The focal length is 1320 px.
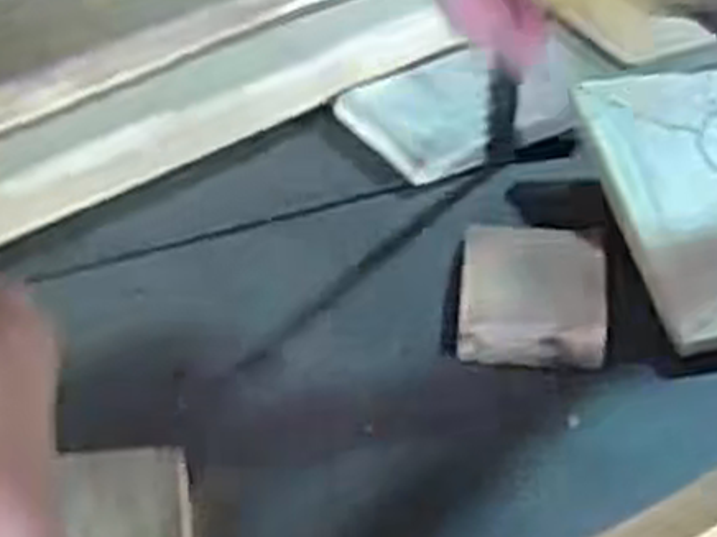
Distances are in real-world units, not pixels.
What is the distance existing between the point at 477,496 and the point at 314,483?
5.9cm

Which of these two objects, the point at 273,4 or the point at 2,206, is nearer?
the point at 2,206

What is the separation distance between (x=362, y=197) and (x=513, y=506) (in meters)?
0.18

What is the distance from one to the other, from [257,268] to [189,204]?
49 millimetres

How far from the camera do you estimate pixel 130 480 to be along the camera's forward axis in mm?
449

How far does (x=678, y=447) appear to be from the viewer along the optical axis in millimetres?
490

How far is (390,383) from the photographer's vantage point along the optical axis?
51.4cm

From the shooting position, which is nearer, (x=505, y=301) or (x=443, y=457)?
(x=443, y=457)

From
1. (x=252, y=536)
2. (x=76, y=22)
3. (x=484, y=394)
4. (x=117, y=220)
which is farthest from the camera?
(x=76, y=22)

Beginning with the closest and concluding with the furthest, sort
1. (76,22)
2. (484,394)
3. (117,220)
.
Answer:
(484,394) < (117,220) < (76,22)

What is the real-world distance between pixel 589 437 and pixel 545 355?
4.4cm

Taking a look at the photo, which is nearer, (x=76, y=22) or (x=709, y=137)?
(x=709, y=137)

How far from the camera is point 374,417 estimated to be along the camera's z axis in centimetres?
50.3

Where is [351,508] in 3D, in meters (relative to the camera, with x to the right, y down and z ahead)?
(-0.003, 0.086, 0.471)

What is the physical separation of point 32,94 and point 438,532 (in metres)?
0.26

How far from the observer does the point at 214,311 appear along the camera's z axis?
0.53 meters

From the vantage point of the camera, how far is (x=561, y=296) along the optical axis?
53.8 cm

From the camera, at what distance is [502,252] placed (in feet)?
1.85

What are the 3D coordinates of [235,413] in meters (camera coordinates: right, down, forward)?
(-0.045, 0.054, 0.494)

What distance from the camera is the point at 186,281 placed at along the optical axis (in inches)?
21.71

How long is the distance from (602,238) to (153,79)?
21.3cm

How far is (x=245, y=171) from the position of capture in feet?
2.00

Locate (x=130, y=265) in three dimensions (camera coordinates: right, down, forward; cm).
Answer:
(-9.3, -0.1, 55.4)
